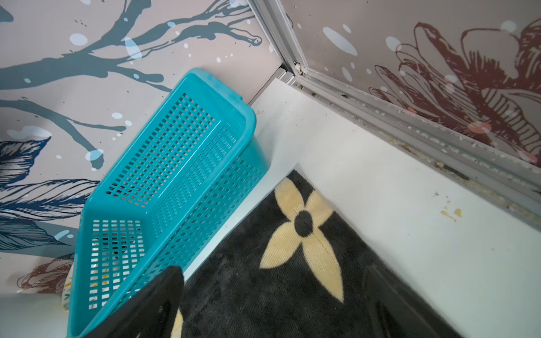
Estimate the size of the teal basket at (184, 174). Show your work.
True size ~ 33.4 cm
Edge pixels: (68, 322), (242, 101)
Apparent size = sqrt((242 - 68)**2 + (322 - 101)**2) = 281 px
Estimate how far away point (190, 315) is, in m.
0.28
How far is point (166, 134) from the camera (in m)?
0.39
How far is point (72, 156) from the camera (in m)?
0.35
